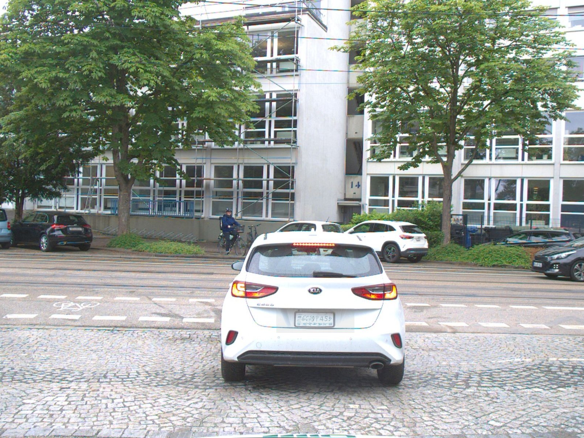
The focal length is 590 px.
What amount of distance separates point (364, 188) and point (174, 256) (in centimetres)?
1832

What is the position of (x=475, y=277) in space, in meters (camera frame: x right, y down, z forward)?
(5.34, 1.62, 17.28)

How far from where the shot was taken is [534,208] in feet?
115

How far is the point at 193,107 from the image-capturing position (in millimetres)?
23844

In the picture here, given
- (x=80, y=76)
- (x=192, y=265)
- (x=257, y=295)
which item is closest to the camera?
(x=257, y=295)

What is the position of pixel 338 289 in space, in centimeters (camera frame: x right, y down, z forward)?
(42, 60, 529)

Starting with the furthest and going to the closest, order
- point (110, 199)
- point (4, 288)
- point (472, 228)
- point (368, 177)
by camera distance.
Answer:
point (110, 199) → point (368, 177) → point (472, 228) → point (4, 288)

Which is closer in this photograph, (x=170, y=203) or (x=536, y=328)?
(x=536, y=328)

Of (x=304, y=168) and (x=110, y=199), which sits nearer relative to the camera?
(x=304, y=168)

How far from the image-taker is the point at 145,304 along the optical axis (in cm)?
1072

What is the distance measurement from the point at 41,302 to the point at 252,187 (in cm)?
2794

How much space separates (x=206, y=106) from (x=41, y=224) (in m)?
8.34

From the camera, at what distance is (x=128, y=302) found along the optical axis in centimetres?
1073

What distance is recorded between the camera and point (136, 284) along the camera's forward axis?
1290 cm

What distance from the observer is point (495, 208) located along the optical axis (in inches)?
1413

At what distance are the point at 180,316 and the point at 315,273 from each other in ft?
16.9

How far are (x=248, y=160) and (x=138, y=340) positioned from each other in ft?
81.4

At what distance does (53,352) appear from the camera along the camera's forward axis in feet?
22.6

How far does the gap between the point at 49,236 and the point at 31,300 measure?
448 inches

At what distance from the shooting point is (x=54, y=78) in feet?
64.9

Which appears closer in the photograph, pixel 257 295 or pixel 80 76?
pixel 257 295

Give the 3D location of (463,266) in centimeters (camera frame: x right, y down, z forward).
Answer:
(636, 167, 2200)

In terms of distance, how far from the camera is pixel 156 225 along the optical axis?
3245cm
